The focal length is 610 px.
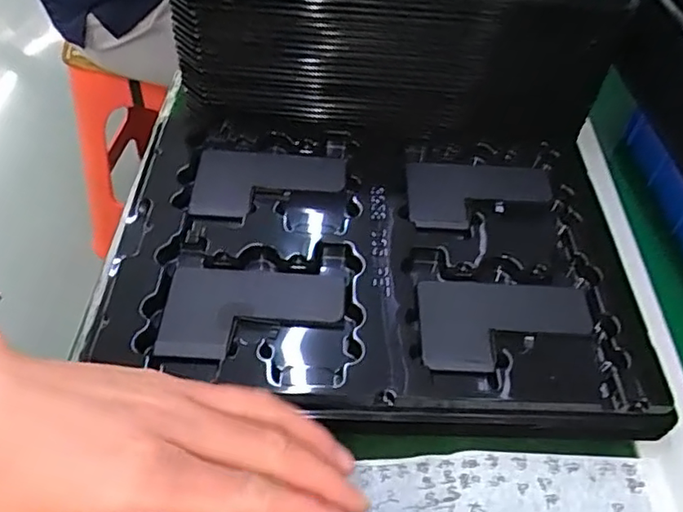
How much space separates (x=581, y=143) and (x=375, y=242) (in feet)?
0.66

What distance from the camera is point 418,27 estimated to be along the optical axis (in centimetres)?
40.0

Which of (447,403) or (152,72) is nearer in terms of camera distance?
(447,403)

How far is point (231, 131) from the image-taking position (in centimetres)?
41.9

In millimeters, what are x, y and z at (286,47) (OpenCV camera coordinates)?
(-37, -139, 410)

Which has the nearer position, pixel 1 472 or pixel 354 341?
pixel 1 472

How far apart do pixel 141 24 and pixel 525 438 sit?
810mm

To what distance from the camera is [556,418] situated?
0.30 metres

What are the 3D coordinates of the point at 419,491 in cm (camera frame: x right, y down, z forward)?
(3.8, 11.3, 29.4)

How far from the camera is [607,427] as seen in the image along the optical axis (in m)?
0.31

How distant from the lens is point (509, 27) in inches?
15.81

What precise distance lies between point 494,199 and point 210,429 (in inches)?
9.52

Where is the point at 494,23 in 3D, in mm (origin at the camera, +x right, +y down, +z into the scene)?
(100, -152, 399)

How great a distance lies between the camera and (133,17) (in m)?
0.85

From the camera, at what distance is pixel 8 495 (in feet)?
0.65

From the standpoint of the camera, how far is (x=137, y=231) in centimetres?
38.5

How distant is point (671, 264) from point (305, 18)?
14.41 inches

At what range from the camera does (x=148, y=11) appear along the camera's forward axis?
83.6 centimetres

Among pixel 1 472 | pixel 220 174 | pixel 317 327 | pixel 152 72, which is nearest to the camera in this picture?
pixel 1 472

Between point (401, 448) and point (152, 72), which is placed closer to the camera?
point (401, 448)

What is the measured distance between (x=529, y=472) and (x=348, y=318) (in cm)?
11.9

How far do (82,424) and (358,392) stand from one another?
128mm

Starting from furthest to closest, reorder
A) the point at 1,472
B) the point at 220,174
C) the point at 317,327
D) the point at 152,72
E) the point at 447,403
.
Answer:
the point at 152,72 > the point at 220,174 > the point at 317,327 > the point at 447,403 > the point at 1,472
